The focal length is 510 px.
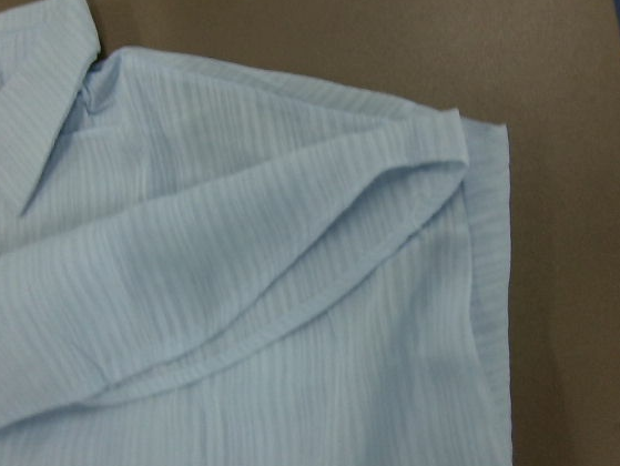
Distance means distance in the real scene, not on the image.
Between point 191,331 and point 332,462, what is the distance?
3.38 inches

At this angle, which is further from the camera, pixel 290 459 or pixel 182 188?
pixel 182 188

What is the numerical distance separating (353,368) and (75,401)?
13.9 cm

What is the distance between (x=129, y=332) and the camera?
0.24 meters

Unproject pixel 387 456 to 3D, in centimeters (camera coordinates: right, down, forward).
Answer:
(3.2, 9.2, 21.1)

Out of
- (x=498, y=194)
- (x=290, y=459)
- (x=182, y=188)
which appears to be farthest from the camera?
(x=182, y=188)

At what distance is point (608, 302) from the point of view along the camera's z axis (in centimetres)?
20.2

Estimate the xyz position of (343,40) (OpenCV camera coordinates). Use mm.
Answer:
(16, -90, 240)

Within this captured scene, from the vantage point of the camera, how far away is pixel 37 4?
28.2 cm

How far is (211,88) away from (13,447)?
20.5 centimetres

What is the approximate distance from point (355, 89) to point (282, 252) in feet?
0.27

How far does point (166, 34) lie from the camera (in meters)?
0.26

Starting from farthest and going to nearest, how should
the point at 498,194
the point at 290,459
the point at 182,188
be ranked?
the point at 182,188
the point at 290,459
the point at 498,194

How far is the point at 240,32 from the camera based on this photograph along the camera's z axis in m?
0.25

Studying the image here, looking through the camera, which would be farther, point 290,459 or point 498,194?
point 290,459

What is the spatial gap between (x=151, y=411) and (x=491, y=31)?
0.761ft

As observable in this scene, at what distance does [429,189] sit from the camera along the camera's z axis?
216mm

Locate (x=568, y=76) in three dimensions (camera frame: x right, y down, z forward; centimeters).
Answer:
(10.8, -6.5, 21.4)

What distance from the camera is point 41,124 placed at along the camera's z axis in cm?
26.9

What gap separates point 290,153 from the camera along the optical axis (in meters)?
0.23

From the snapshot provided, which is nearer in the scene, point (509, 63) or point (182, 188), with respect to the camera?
point (509, 63)

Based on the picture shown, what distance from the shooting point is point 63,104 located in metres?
0.26

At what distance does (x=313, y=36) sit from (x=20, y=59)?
166 millimetres
